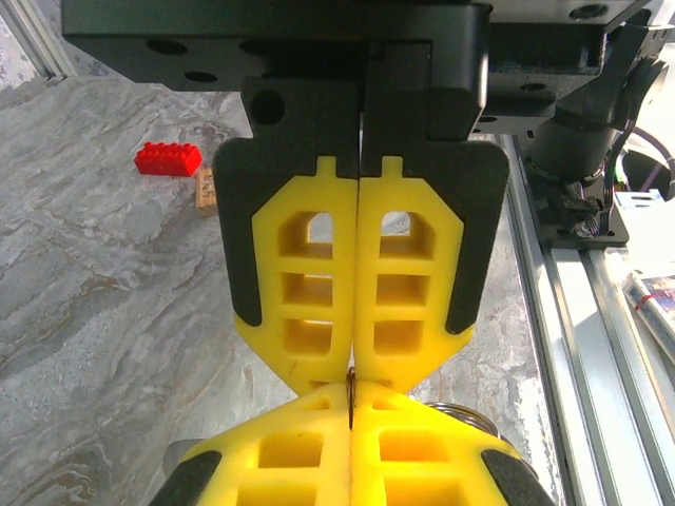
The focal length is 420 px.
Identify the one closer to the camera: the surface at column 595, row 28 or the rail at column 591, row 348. surface at column 595, row 28
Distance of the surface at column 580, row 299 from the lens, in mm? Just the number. 310
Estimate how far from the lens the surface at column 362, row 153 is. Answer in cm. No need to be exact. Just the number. 7
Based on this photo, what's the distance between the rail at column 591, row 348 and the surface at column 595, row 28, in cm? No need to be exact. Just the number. 26
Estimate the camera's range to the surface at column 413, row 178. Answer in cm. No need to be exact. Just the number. 7
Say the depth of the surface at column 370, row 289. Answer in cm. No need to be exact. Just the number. 8
